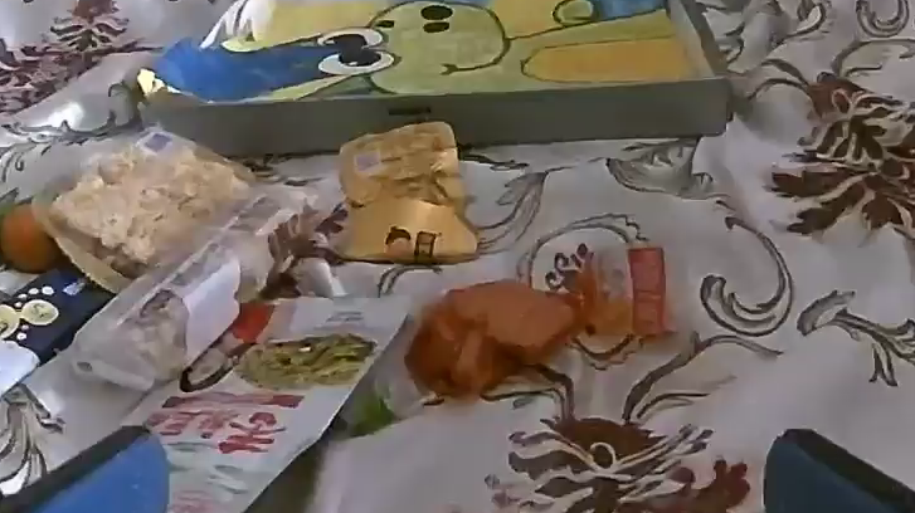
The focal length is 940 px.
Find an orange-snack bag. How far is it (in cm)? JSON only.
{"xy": [511, 326], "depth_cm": 36.0}
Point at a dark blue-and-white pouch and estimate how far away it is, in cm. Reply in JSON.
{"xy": [11, 331], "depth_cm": 36.2}
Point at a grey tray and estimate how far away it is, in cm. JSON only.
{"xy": [457, 121], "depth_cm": 52.4}
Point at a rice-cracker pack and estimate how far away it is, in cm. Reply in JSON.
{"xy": [139, 205], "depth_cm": 43.3}
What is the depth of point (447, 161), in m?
0.48
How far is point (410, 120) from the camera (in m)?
0.53
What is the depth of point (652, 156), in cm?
50.3
